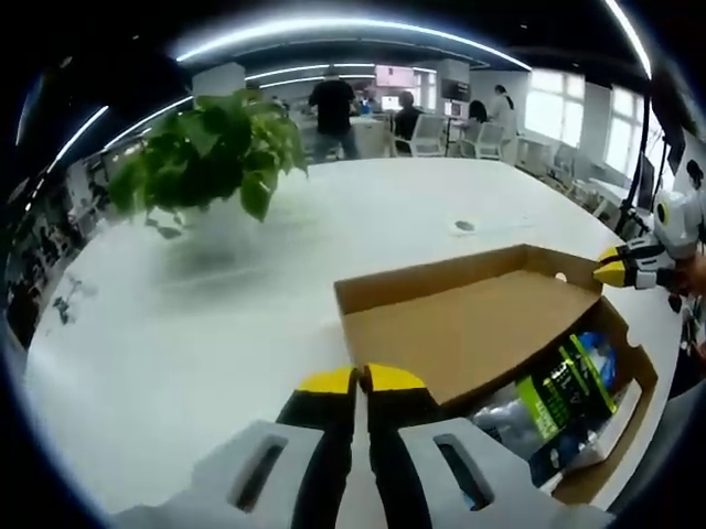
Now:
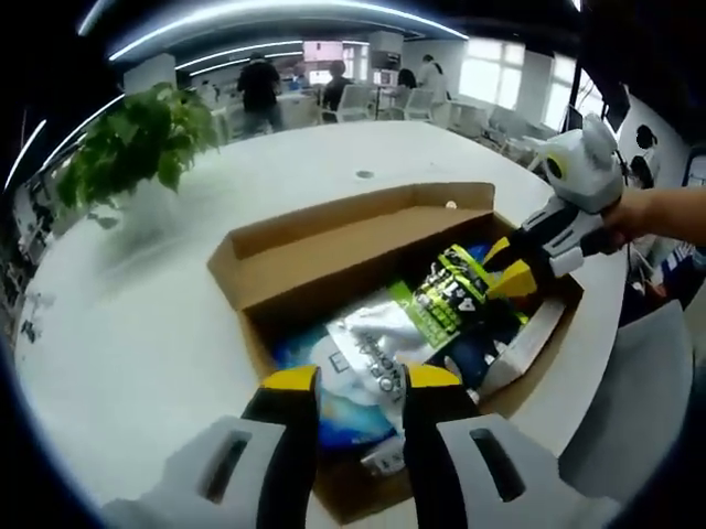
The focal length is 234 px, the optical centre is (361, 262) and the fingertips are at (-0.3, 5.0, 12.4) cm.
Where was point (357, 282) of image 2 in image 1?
[497, 382]
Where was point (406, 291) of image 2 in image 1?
[531, 386]
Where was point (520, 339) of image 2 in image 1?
[608, 429]
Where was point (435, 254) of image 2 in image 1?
[557, 346]
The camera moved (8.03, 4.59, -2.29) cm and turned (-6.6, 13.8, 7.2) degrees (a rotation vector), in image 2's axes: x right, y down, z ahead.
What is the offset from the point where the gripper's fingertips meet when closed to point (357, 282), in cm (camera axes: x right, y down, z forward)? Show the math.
Match in image 1: (497, 382)
Lens distortion: too large to triangulate
Depth ≈ 19.5 cm
Right of the camera = (x - centre x) · depth / focal length = (357 - 361) · 19.5 / 234 = -0.3 cm
Down from the camera = (y - centre y) · depth / focal length = (282 - 262) · 19.5 / 234 = 1.7 cm
Offset = (right, down, depth) - fingertips = (-0.3, 1.7, 19.5) - (-0.3, 5.0, 12.4) = (0.0, -3.3, 7.1) cm
If I closed now, would that point be between the fingertips? no
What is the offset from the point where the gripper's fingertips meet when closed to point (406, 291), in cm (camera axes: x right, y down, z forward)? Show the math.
Match in image 1: (531, 386)
Lens distortion: too large to triangulate
Depth ≈ 21.0 cm
Right of the camera = (x - centre x) · depth / focal length = (406 - 361) · 21.0 / 234 = 4.0 cm
Down from the camera = (y - centre y) · depth / focal length = (291 - 262) · 21.0 / 234 = 2.6 cm
Offset = (right, down, depth) - fingertips = (4.0, 2.6, 21.0) - (-0.3, 5.0, 12.4) = (4.3, -2.4, 8.6) cm
If I closed now, would that point be between the fingertips? no
